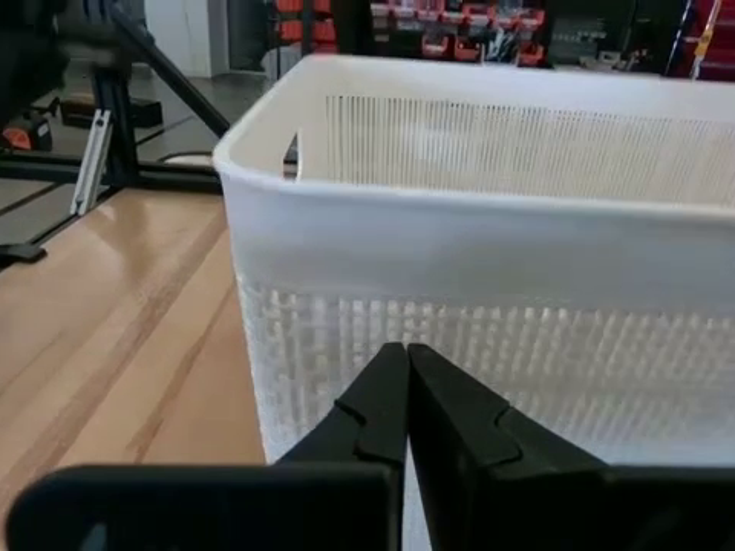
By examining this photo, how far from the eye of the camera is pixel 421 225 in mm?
93

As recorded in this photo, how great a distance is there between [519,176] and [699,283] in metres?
0.29

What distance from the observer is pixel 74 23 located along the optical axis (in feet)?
1.24

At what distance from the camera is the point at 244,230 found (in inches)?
3.82

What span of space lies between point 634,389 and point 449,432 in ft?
0.22

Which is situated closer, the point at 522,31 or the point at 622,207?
the point at 622,207

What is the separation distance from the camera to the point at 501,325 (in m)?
0.11

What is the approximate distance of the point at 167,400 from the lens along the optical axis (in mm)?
335

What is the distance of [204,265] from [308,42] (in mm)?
2028

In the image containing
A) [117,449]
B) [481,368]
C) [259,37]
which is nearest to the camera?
[481,368]

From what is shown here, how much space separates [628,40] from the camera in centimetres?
324.6

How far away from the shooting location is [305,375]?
0.373 feet

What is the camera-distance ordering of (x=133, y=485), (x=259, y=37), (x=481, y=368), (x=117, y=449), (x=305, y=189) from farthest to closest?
(x=259, y=37), (x=117, y=449), (x=481, y=368), (x=305, y=189), (x=133, y=485)

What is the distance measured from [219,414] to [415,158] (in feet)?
0.74

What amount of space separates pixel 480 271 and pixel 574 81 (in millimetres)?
309

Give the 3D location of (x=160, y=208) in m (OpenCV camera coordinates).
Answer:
(-0.264, -0.085, 0.625)

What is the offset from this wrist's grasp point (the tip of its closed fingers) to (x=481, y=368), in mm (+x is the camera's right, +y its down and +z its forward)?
(17, 2, 3)

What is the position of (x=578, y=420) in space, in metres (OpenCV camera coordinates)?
(0.051, 0.035, 0.121)

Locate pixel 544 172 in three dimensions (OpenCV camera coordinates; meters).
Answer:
(0.130, -0.076, 0.370)

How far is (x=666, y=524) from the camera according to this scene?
3.6 centimetres

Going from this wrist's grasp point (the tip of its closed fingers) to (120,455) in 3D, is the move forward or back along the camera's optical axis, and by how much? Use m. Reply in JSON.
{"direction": "forward", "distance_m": 0.182}

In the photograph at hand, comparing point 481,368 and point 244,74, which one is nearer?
point 481,368

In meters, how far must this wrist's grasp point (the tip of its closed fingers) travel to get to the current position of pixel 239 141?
0.06

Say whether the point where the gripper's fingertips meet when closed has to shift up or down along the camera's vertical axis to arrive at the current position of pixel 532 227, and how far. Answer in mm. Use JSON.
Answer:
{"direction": "up", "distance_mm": 28}

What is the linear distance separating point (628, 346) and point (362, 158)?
0.913 ft

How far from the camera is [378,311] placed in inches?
4.11

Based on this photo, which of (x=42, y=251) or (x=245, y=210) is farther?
(x=42, y=251)
